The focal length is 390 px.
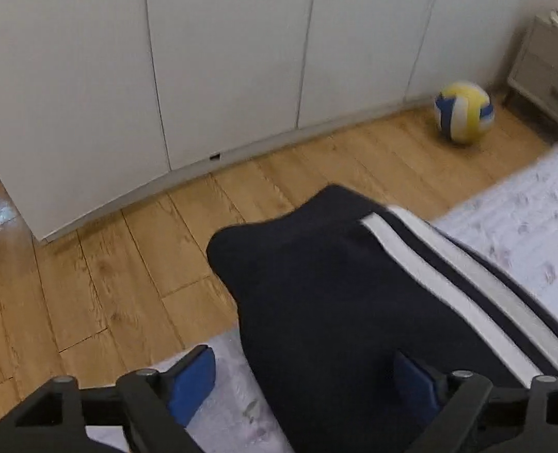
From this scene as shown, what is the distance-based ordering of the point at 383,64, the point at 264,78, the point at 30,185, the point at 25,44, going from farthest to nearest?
the point at 383,64 → the point at 264,78 → the point at 30,185 → the point at 25,44

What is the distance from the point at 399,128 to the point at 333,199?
3.451ft

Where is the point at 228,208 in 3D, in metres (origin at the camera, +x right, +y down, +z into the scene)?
(-0.119, -0.044, 0.913)

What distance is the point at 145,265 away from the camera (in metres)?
0.81

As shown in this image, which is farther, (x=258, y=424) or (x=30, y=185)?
(x=30, y=185)

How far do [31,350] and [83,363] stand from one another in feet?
0.46

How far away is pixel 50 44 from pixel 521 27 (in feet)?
4.89

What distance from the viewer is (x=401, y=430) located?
11.7 centimetres

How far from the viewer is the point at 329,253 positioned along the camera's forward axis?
0.17 metres

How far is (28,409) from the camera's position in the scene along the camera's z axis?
0.231 ft

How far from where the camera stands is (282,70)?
0.85 meters

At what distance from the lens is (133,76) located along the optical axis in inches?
26.31

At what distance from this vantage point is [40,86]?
565 millimetres

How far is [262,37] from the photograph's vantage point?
756 millimetres

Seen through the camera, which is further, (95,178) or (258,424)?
(95,178)

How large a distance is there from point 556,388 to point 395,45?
1067 mm

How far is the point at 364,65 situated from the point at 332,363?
985mm

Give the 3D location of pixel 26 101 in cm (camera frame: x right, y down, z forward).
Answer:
(-45.7, -23.6, 56.5)

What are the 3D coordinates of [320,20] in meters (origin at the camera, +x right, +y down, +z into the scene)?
(0.086, -0.472, 0.788)

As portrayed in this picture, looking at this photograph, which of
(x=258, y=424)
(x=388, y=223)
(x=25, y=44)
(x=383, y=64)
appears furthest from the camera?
(x=383, y=64)

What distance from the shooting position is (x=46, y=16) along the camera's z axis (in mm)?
481

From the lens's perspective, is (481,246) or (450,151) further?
(450,151)

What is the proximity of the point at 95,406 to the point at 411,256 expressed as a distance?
0.14m
